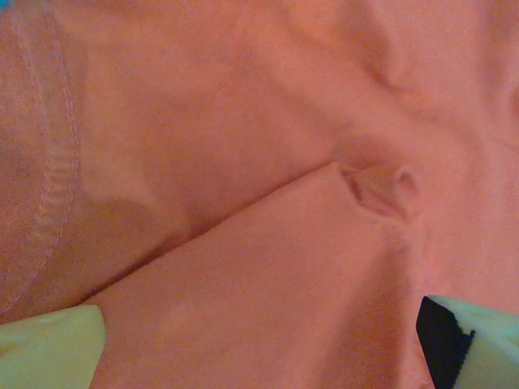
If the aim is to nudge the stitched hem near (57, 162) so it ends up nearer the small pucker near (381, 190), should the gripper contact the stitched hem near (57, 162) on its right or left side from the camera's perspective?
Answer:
left
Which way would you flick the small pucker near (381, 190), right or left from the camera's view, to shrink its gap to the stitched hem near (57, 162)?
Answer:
left
